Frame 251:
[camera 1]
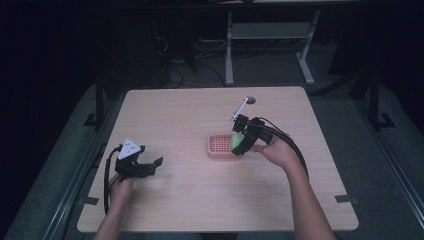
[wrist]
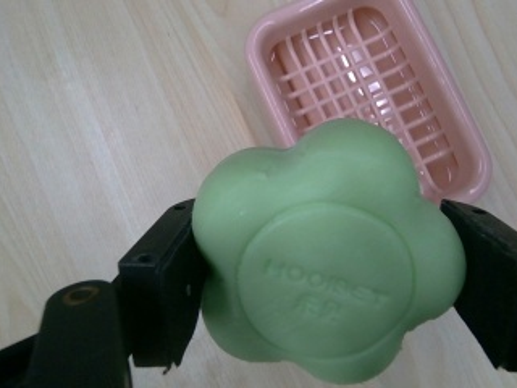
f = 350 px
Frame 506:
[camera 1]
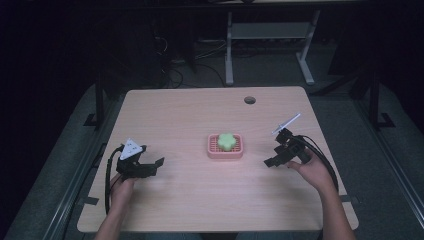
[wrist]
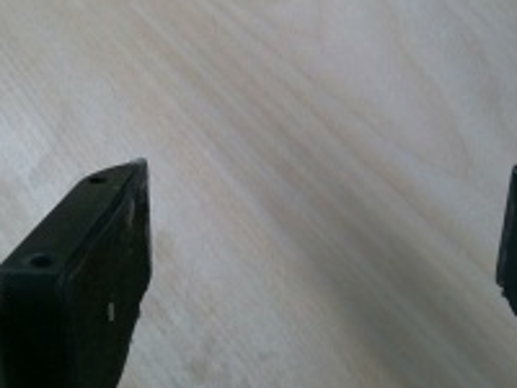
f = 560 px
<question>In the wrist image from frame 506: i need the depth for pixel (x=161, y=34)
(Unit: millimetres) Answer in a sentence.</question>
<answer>The distance between the lens and pixel (x=161, y=34) is 168 mm.</answer>
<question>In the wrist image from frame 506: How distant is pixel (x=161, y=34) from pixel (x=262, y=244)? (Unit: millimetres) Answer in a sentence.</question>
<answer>The vector from pixel (x=262, y=244) to pixel (x=161, y=34) has a length of 70 mm.</answer>
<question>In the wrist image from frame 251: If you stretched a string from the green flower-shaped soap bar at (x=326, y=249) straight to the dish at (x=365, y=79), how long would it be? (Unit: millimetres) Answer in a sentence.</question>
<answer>Between the green flower-shaped soap bar at (x=326, y=249) and the dish at (x=365, y=79), the distance is 137 mm.</answer>
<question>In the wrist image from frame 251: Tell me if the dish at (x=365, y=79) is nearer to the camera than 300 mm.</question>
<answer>yes</answer>
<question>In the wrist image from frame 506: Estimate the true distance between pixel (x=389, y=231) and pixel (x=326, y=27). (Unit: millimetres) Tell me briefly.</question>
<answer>Straight-line distance, pixel (x=389, y=231) to pixel (x=326, y=27): 61 mm.</answer>
